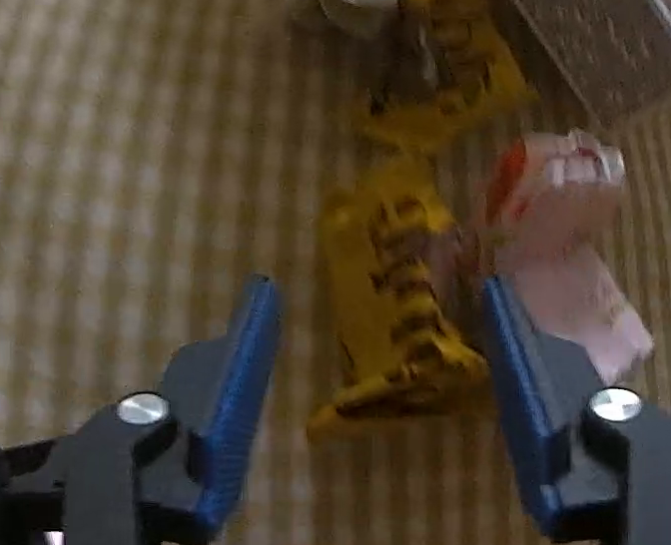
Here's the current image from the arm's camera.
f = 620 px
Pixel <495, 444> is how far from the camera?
roughly 16.1 cm
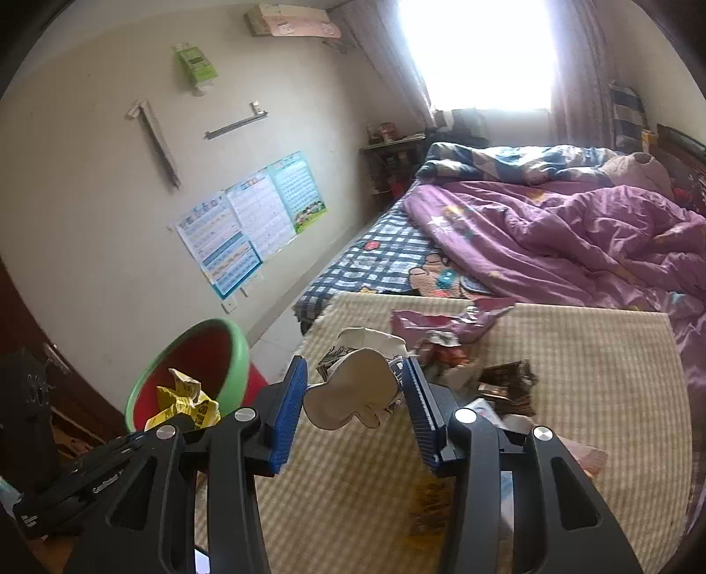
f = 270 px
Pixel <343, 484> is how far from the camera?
roughly 21.4 cm
